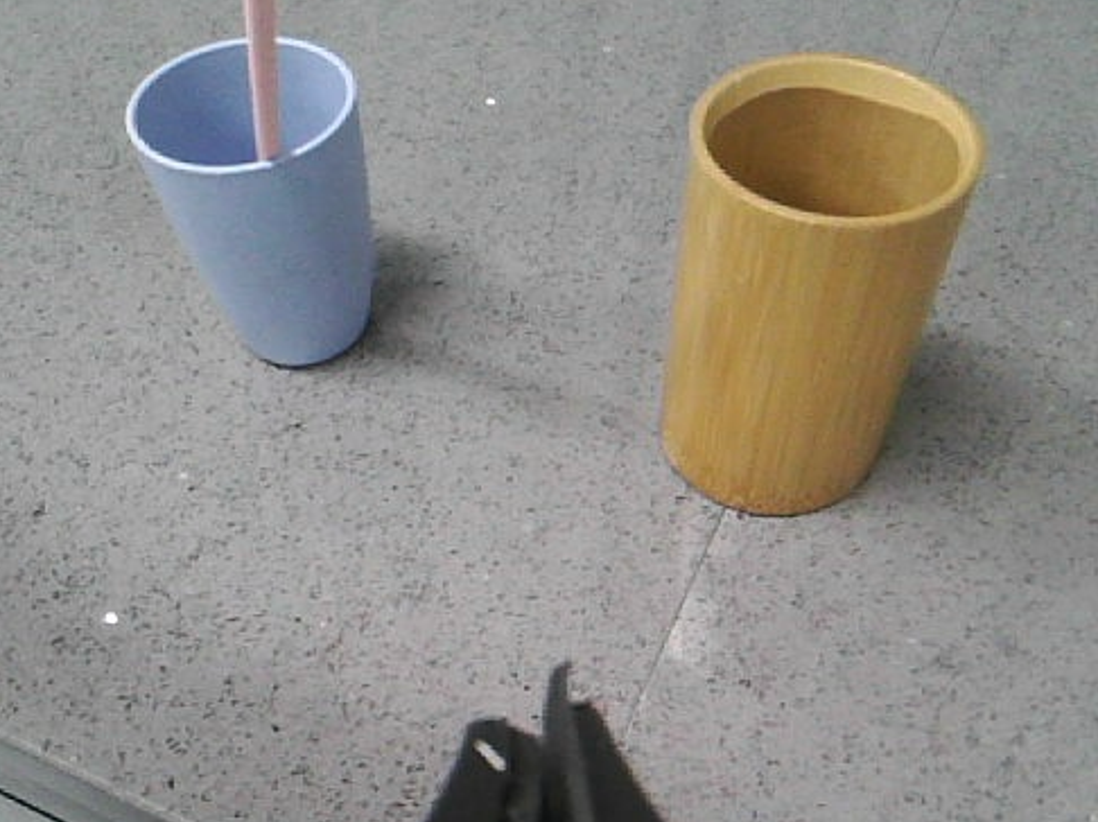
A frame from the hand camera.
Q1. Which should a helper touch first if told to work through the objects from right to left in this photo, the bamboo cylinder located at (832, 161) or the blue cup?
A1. the bamboo cylinder

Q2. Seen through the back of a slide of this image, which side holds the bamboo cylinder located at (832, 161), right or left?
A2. left

